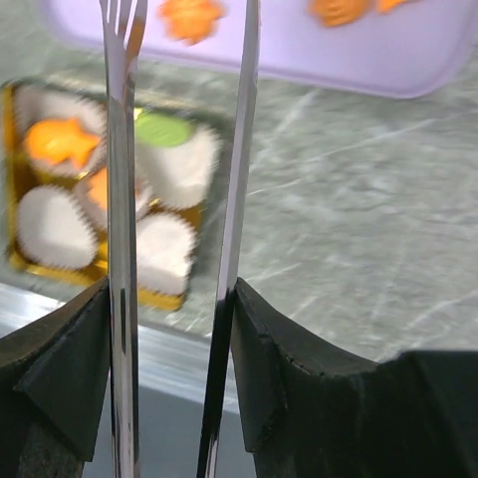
### Which way is the green cookie at (159, 129), left or right of the gripper jaws?
left

### Tell me if the tray at (400, 54) is further right than the fingers.
yes

### What is the projected distance from the fingertips to the tray at (400, 54) along the approach direction?
approx. 193 millimeters

### Looking at this frame, should the TCP go left to align with the orange cookie at (332, 19)?
no

### How much more must the gripper move forward for its fingers to be level with the green cookie at (159, 129)?
approx. 174 millimeters

### What's the along-axis gap between the gripper tips and the orange cookie at (332, 19)?
approx. 202 millimeters

